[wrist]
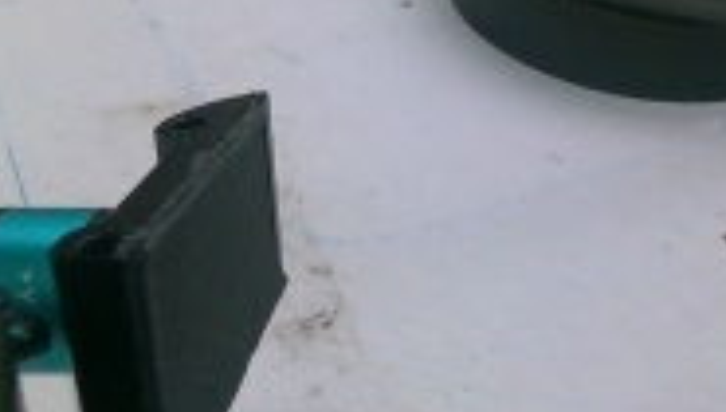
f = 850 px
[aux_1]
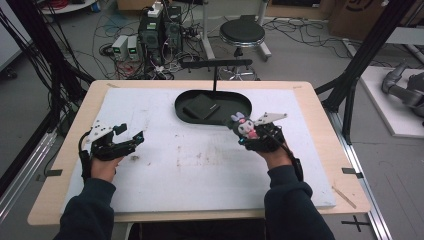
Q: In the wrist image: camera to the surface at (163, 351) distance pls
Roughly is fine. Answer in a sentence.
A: The camera is separated from the surface at (163, 351) by 3 inches.
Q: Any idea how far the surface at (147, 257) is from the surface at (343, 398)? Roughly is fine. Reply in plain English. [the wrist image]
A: Straight-line distance, the surface at (147, 257) to the surface at (343, 398): 5 inches.
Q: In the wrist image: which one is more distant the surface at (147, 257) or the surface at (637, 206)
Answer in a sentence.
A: As for the surface at (147, 257) and the surface at (637, 206), the farther away is the surface at (637, 206).
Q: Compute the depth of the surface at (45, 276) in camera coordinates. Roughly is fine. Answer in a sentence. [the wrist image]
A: The distance from the camera to the surface at (45, 276) is 3 inches.
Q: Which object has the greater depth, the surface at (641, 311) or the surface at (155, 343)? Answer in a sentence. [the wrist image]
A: Comparing the surface at (155, 343) and the surface at (641, 311), the more distant object is the surface at (641, 311).
